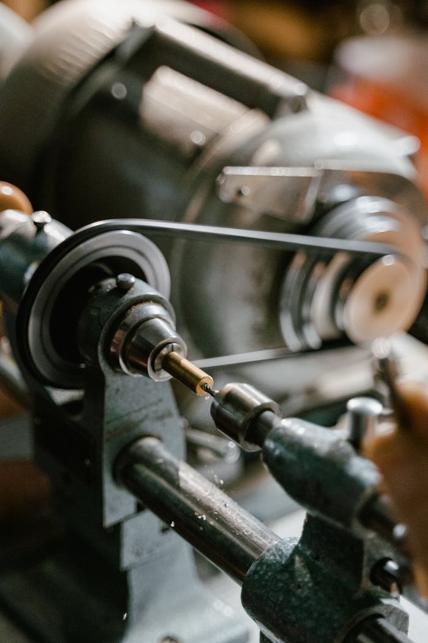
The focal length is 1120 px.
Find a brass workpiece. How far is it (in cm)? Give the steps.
Pixel: (187, 373)
Opposite edges: (164, 357), (210, 388)
Apparent size = sqrt((210 - 164)^2 + (388 - 357)^2) = 55 px
Real size ≈ 2.1 cm
Depth = focal length * real size / apparent size = 1120 * 2.1 / 55 = 42.8 cm
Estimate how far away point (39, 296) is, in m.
0.441
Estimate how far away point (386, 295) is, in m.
0.629
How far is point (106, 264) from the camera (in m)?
0.469
